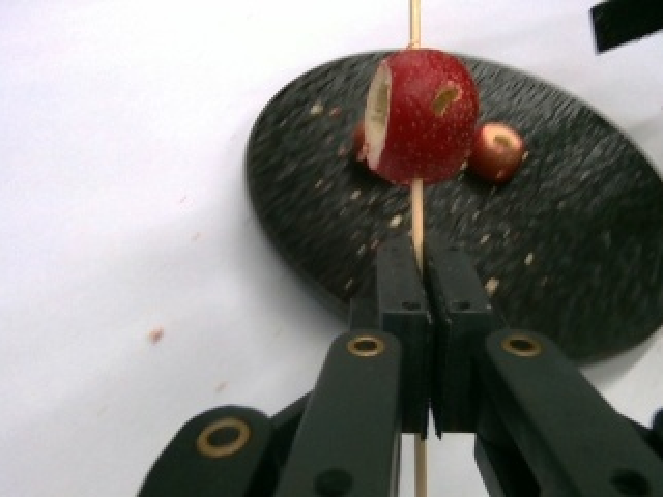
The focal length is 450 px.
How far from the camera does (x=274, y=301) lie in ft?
0.600

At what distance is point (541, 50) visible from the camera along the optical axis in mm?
339

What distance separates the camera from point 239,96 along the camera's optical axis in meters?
0.266

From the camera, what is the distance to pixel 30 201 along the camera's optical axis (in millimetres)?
207

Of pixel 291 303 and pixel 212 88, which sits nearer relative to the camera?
pixel 291 303

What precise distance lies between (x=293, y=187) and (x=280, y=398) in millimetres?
89

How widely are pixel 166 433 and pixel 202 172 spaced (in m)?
0.123

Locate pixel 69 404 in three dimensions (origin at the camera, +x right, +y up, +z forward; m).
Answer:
(-0.085, -0.051, 0.154)

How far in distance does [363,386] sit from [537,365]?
25 millimetres

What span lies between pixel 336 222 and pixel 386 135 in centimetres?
10.4

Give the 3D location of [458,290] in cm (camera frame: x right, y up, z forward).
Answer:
(2.3, -0.8, 7.8)

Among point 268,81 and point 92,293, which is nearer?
point 92,293

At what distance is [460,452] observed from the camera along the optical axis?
0.492 ft

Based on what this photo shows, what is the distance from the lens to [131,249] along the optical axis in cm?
19.4

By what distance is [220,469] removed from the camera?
0.171ft

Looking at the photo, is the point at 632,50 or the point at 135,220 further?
the point at 632,50

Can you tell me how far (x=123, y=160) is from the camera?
0.227 meters

